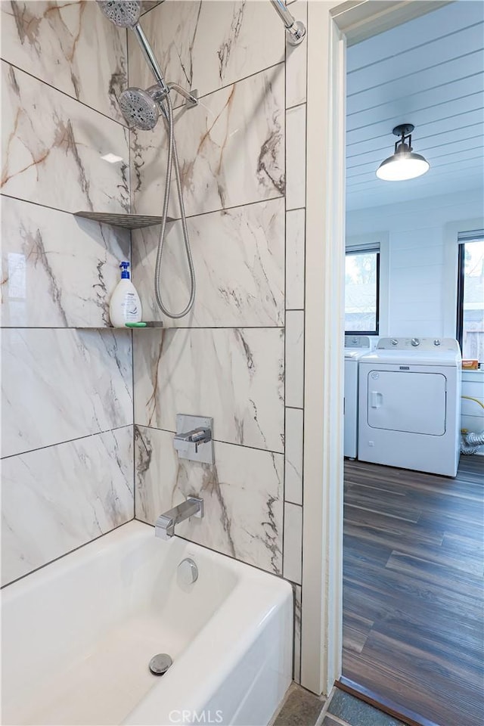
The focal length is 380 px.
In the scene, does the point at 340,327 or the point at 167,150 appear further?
the point at 167,150

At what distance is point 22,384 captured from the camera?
3.80ft

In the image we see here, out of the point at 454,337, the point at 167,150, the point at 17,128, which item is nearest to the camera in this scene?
the point at 17,128

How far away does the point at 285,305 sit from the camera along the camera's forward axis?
1.15 m

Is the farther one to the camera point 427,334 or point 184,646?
point 427,334

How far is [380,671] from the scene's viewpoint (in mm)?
1311

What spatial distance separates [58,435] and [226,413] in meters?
0.57

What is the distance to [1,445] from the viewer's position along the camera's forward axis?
3.64 feet

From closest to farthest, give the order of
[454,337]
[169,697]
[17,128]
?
[169,697] → [17,128] → [454,337]

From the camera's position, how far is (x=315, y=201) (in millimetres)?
1069

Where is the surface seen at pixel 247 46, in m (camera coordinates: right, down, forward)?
(0.02, -0.99, 1.18)

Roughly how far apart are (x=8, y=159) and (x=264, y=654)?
1571 mm

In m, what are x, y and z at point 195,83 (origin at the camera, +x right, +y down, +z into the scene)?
(-0.16, -0.97, 1.30)

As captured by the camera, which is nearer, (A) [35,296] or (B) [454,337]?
(A) [35,296]

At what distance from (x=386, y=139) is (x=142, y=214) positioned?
6.25ft

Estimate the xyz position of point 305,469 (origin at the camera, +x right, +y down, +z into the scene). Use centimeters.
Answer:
(19, 32, 114)

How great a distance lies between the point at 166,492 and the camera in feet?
4.87

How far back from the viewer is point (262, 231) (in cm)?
118

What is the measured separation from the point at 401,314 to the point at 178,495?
123 inches

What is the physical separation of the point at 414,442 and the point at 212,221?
2.56m

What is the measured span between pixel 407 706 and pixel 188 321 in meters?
1.44

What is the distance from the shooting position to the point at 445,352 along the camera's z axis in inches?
133

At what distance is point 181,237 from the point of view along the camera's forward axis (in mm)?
1373
